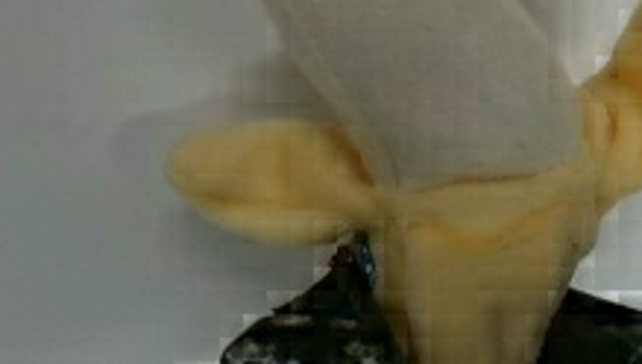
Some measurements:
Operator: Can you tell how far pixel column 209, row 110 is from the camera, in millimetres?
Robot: Roughly 186 millimetres from the viewpoint.
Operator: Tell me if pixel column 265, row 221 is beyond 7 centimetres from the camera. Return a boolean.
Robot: true
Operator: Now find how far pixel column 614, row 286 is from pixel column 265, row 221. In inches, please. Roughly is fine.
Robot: Somewhere around 3 inches.
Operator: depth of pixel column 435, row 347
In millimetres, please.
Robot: Depth: 145 millimetres.
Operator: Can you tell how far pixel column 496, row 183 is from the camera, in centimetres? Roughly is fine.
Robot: I'd estimate 15 centimetres.
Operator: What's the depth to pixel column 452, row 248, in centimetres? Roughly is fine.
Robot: It's about 15 centimetres away.
